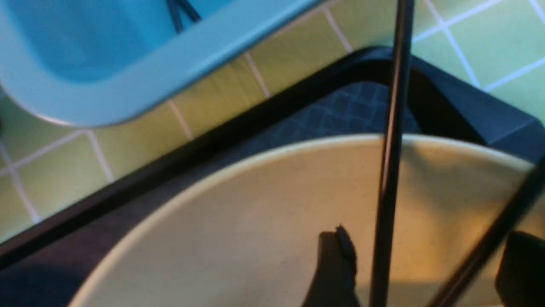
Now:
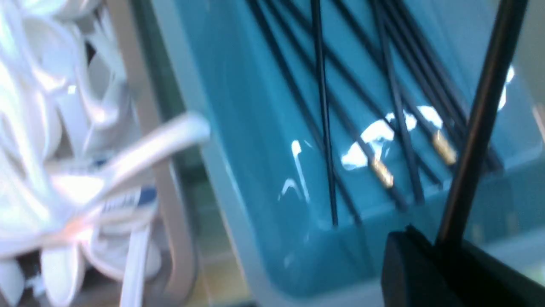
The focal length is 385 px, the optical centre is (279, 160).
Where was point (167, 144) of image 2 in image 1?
out of view
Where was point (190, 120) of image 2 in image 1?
out of view
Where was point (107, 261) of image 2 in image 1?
out of view
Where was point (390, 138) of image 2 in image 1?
out of view
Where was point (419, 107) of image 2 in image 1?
out of view
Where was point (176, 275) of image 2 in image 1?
out of view
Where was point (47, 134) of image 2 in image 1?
out of view
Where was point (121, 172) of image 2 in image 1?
out of view
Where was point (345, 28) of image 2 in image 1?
out of view
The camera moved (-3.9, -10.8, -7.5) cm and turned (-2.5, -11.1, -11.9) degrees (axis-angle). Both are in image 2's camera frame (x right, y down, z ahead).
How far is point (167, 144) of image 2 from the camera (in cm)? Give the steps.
Match in image 1: out of view, so can't triangulate
Depth ~ 22.1 cm
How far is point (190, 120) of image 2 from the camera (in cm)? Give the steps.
Match in image 1: out of view, so can't triangulate
Depth ~ 21.8 cm
